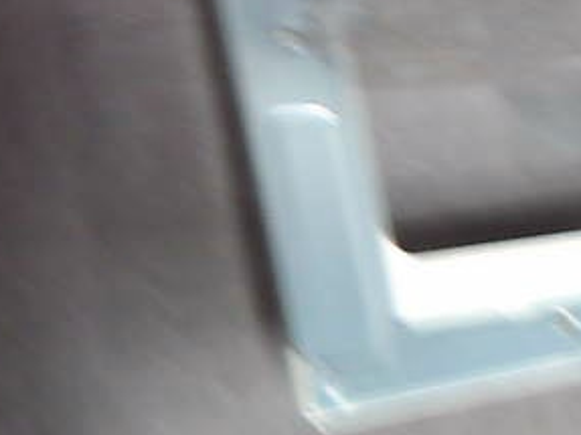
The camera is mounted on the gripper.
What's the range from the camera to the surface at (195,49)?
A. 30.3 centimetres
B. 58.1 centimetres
A.

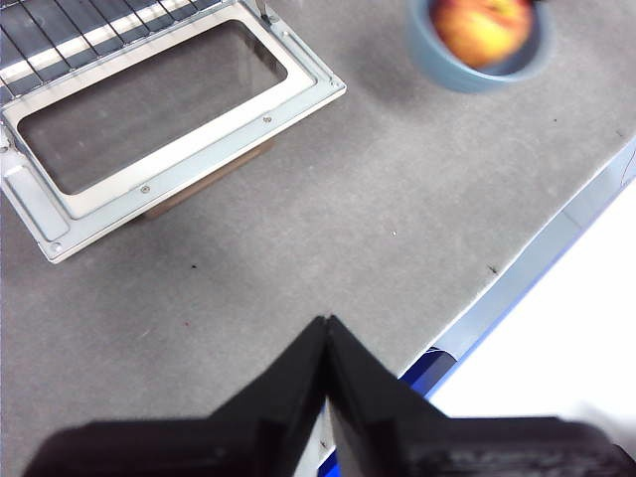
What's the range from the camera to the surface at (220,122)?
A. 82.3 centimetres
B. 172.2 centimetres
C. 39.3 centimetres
C.

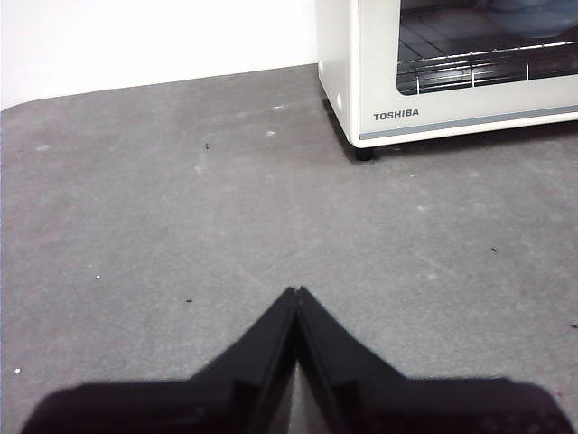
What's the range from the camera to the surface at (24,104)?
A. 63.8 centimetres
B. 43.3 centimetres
A.

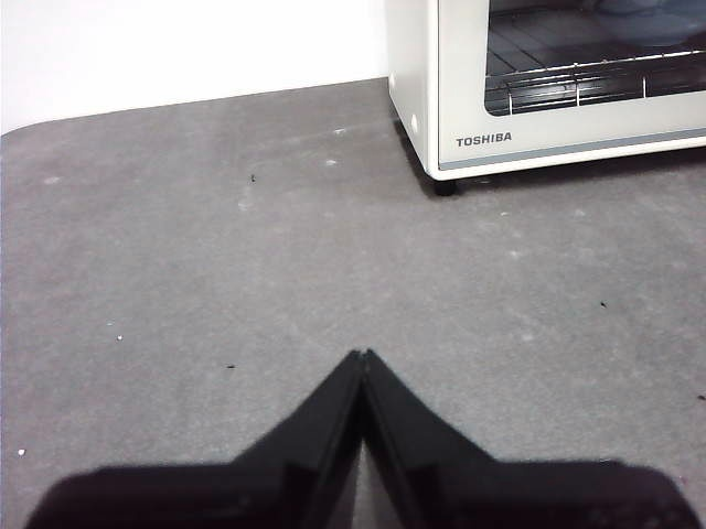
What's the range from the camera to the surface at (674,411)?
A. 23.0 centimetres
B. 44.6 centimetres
A.

